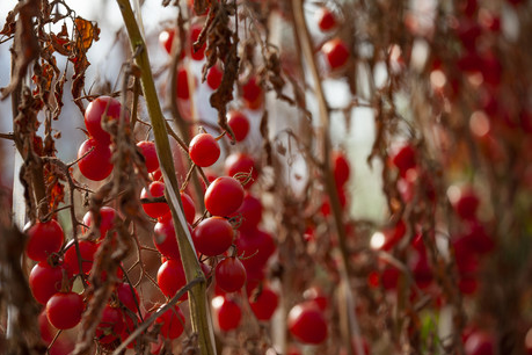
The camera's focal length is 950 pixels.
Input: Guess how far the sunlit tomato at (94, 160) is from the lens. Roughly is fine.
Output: 0.62 m.
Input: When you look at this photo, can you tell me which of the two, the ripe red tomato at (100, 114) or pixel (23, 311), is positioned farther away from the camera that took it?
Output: The ripe red tomato at (100, 114).
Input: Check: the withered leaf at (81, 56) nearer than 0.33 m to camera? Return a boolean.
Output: False
